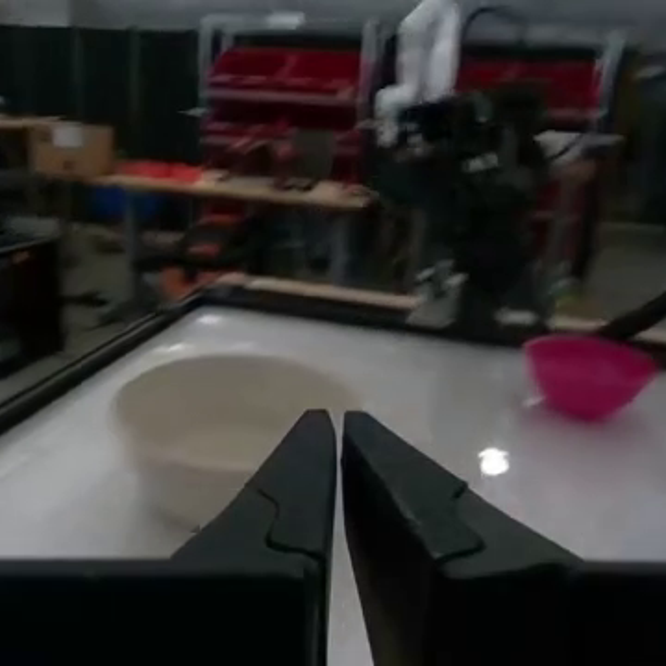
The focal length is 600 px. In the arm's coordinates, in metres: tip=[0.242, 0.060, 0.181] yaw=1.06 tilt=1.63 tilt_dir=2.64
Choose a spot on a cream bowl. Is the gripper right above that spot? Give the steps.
Cream bowl: at (224, 430)
Going straight down, the gripper lands: below the picture
Gap right in the picture ≈ -0.056 m
Gap up in the picture ≈ 0.340 m
Picture right, in the arm's axes = (cos(yaw), sin(yaw)) = (cos(1.06), sin(1.06)) = (0.489, 0.872)
Picture up, in the arm's axes = (-sin(yaw), cos(yaw)) = (-0.872, 0.489)
Move = gap right × picture right + gap up × picture up = -0.056 × (0.489, 0.872) + 0.340 × (-0.872, 0.489) = (-0.324, 0.117) m
Target = tip + move = (0.242, 0.060) + (-0.324, 0.117) = (-0.082, 0.177) m
Distance to move = √((-0.324)² + 0.117²) = 0.344 m
Lined up (within 0.02 m)? 0.344 ≥ 0.02, so no
